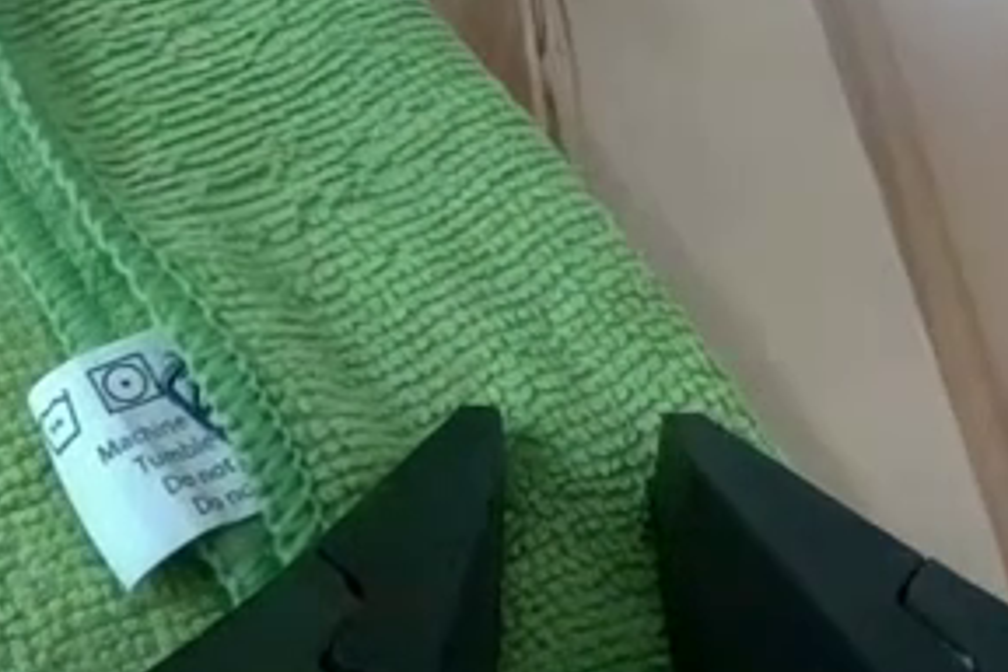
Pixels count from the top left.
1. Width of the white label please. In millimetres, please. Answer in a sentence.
The estimated width of the white label is 14 mm.
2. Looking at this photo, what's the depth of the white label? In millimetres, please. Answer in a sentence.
The white label is at a depth of 103 mm.
